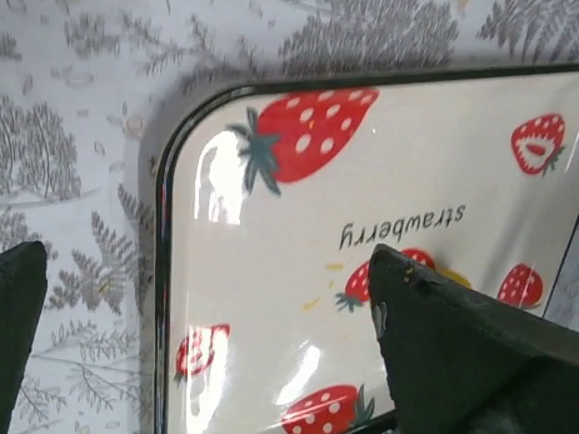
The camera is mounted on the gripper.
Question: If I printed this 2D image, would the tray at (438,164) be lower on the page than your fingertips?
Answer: No.

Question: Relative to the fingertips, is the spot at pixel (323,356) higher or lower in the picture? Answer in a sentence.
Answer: The spot at pixel (323,356) is lower in the picture.

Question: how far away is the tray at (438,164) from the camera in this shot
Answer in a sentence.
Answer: The estimated depth of the tray from the camera is 340 millimetres.

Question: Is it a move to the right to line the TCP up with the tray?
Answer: Yes.

